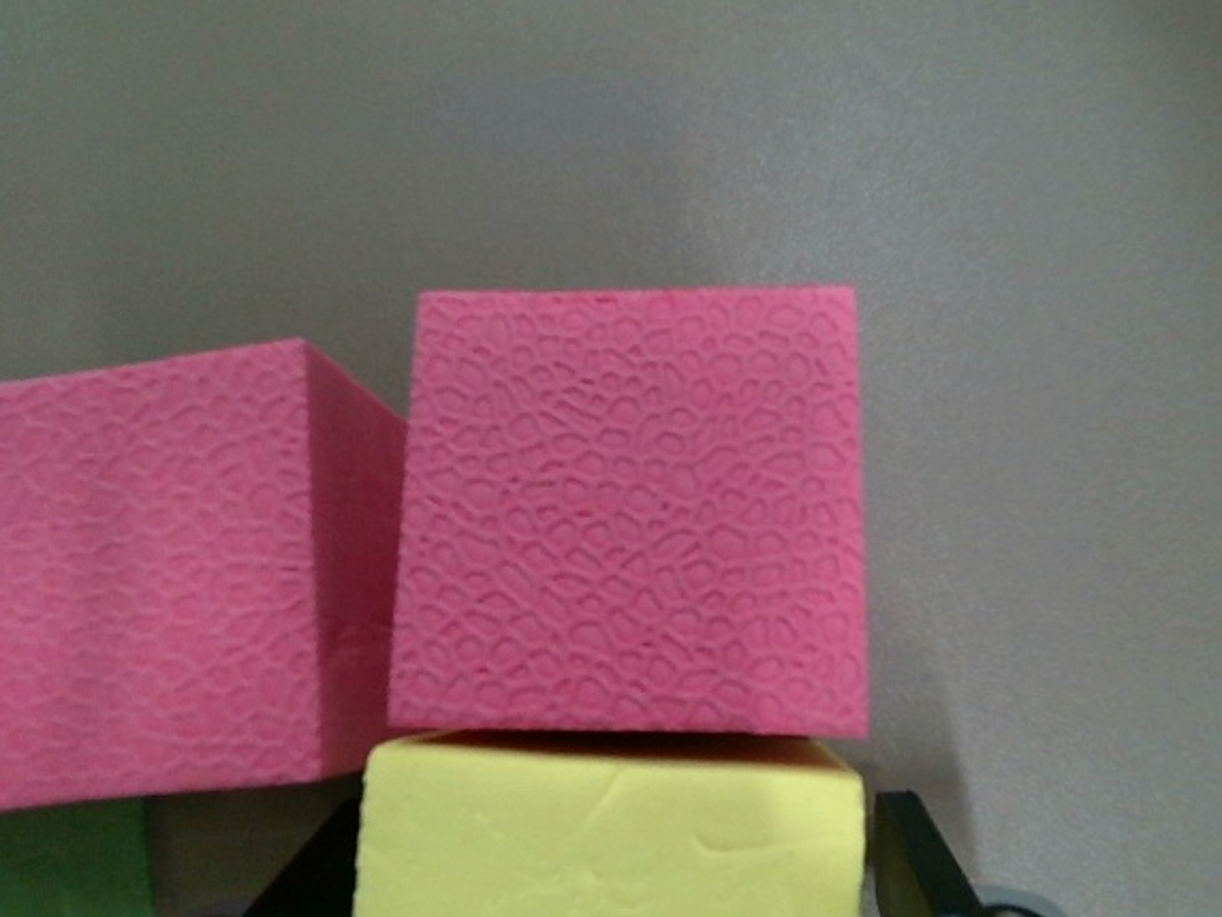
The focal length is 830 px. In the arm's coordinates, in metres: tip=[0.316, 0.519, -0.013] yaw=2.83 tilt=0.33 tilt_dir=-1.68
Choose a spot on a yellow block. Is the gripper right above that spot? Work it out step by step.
Yellow block: at (609, 879)
Spot straight below the gripper: (634, 811)
Gap right in the image: about 0.006 m, after correcting for the viewing angle (in raw pixels, the point is left of the landing spot)
Gap up in the image: about 0.002 m
Image right, in the arm's axes = (cos(yaw), sin(yaw)) = (cos(2.83), sin(2.83)) = (-0.952, 0.307)
Image up, in the arm's axes = (-sin(yaw), cos(yaw)) = (-0.307, -0.952)
Move = gap right * image right + gap up * image up = 0.006 * (-0.952, 0.307) + 0.002 * (-0.307, -0.952) = (-0.006, 0.000) m
Target = tip + move = (0.316, 0.519) + (-0.006, 0.000) = (0.310, 0.519) m
Distance to move = sqrt((-0.006)^2 + 0.000^2) = 0.006 m
Lined up (within 0.02 m)? 0.006 < 0.02, so yes
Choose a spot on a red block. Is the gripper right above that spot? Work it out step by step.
Red block: at (633, 507)
Spot straight below the gripper: (634, 811)
Gap right in the image: about 0.009 m
Gap up in the image: about 0.047 m
Image right, in the arm's axes = (cos(yaw), sin(yaw)) = (cos(2.83), sin(2.83)) = (-0.952, 0.307)
Image up, in the arm's axes = (-sin(yaw), cos(yaw)) = (-0.307, -0.952)
Move = gap right * image right + gap up * image up = 0.009 * (-0.952, 0.307) + 0.047 * (-0.307, -0.952) = (-0.023, -0.042) m
Target = tip + move = (0.316, 0.519) + (-0.023, -0.042) = (0.293, 0.477) m
Distance to move = sqrt((-0.023)^2 + (-0.042)^2) = 0.048 m
Lined up (within 0.02 m)? 0.048 >= 0.02, so no
